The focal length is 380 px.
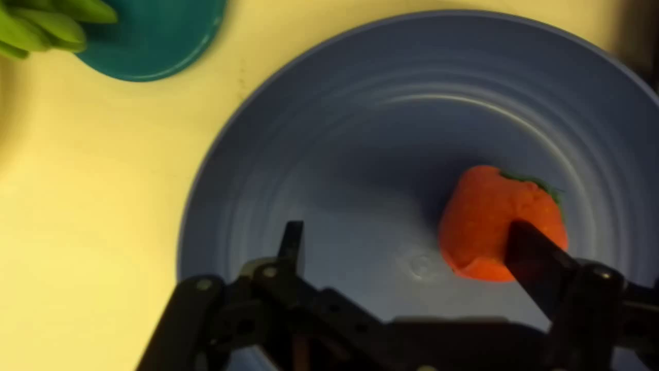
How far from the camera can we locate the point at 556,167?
0.199 metres

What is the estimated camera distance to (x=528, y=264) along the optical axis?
14.2 cm

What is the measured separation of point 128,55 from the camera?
199mm

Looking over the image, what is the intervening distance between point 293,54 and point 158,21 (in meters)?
0.072

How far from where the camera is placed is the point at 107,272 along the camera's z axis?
0.228 m

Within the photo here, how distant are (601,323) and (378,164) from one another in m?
0.130

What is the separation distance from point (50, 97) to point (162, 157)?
0.228ft

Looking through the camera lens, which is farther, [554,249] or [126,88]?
[126,88]

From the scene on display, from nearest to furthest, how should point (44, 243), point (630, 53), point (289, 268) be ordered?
1. point (289, 268)
2. point (630, 53)
3. point (44, 243)

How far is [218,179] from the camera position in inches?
7.51

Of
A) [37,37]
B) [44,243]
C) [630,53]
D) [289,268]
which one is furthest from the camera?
[44,243]

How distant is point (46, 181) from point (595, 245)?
312mm

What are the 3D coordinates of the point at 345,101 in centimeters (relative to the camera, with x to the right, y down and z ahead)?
(0.8, -4.5, 19.8)

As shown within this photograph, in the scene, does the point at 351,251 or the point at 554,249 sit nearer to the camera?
the point at 554,249

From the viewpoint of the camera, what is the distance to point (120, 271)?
0.227 metres

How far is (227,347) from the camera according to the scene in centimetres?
11.3

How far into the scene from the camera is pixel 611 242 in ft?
0.662

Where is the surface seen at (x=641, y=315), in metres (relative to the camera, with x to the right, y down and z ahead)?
(0.091, 0.037, 0.111)

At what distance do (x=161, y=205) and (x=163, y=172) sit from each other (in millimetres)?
19

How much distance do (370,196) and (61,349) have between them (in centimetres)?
21.8

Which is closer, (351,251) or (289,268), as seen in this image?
(289,268)

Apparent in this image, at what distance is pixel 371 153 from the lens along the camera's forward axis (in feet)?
0.665

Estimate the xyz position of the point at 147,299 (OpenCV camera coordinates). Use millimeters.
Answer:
(-112, 68, 230)
